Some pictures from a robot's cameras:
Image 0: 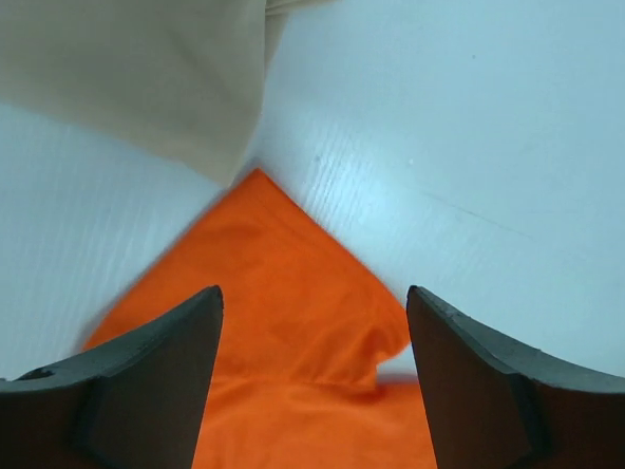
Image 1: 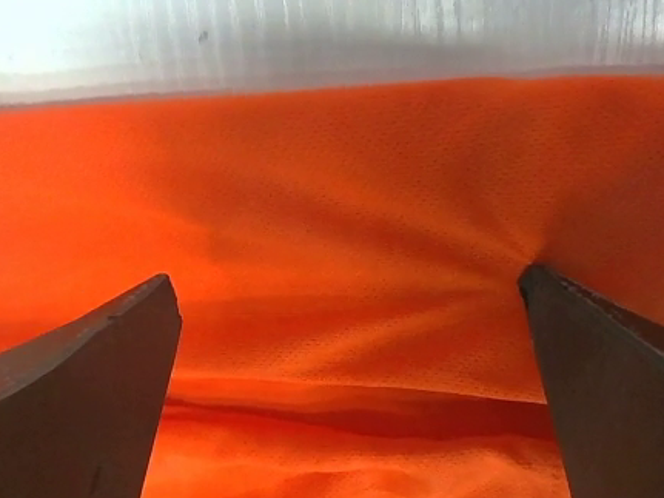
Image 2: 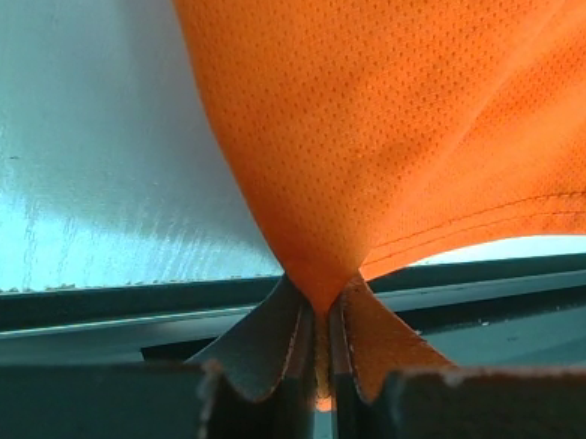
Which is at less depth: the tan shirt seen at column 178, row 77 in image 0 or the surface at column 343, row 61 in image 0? tan shirt seen at column 178, row 77 in image 0
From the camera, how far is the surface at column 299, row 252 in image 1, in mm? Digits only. 159
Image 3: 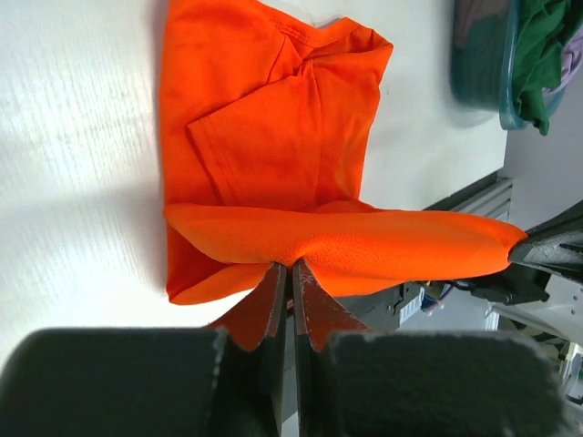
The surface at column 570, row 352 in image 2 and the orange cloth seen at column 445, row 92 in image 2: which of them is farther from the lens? surface at column 570, row 352 in image 2
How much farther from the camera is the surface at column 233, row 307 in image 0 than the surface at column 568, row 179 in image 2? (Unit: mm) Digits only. 68
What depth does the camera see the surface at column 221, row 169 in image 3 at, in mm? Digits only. 271
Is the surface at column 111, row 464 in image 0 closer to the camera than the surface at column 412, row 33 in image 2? Yes
